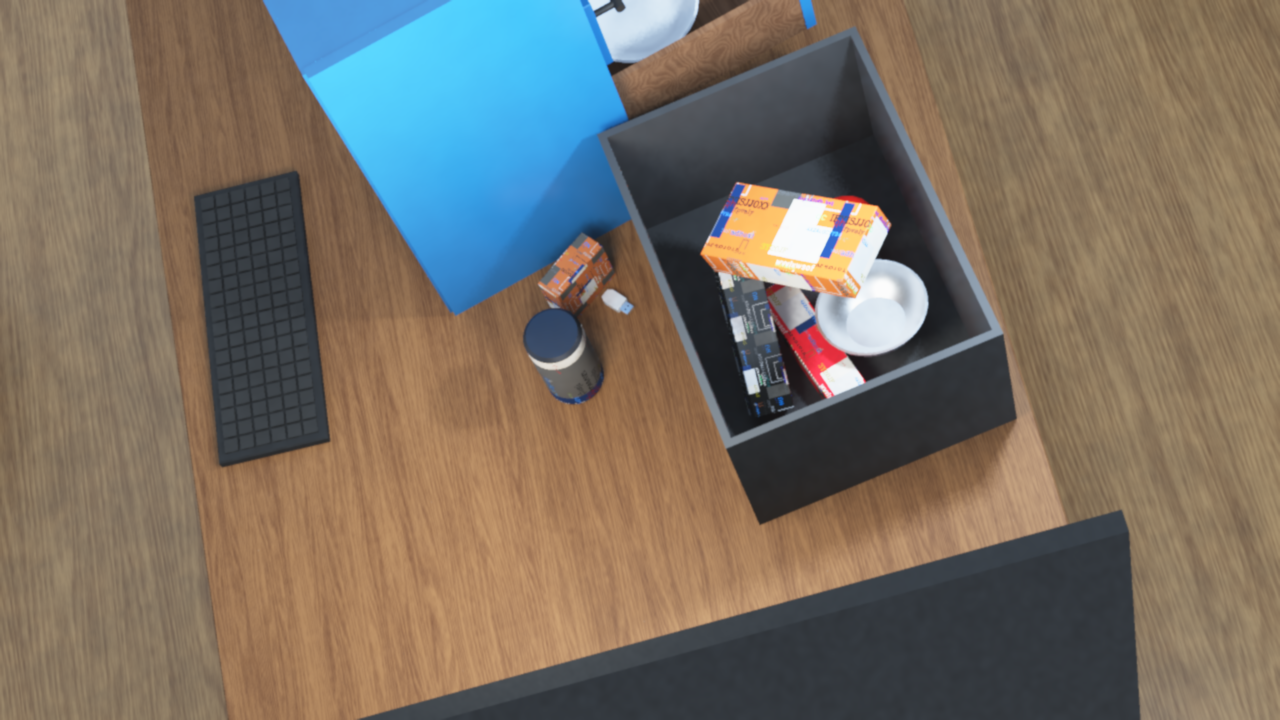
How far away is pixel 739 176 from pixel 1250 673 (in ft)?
3.852

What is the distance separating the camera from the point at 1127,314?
372.0cm

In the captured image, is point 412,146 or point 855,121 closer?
point 412,146

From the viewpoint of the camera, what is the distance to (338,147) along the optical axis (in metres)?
2.984

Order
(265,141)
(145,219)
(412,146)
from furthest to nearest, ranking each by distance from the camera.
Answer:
(145,219) → (265,141) → (412,146)

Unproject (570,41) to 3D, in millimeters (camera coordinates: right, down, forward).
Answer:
(-71, -325, 2526)

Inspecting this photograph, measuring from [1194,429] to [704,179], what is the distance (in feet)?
3.771

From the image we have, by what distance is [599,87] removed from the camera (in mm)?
2617

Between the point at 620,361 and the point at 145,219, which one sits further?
the point at 145,219

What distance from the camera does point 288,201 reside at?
115.98 inches

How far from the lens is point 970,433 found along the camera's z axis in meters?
2.658

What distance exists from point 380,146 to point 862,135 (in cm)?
60.8

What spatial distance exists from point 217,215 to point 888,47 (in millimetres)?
820

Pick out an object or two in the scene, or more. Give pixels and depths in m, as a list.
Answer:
- box (796,239): 2.581 m
- plug (617,302): 2.811 m

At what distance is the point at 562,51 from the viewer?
8.312ft

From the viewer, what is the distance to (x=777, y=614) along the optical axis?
80.94 inches

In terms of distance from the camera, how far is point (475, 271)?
2798 millimetres

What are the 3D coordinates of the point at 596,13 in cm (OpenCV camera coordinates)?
(-4.5, -36.2, 258.4)
